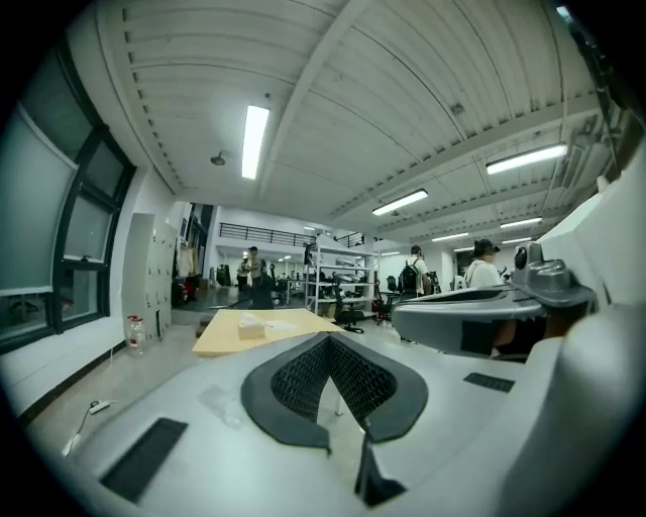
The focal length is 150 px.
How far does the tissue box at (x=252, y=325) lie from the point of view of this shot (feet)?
2.8ft
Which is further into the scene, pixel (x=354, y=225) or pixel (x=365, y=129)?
pixel (x=354, y=225)
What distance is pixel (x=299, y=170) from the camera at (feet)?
7.3ft
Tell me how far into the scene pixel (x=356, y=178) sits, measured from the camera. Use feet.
7.9ft
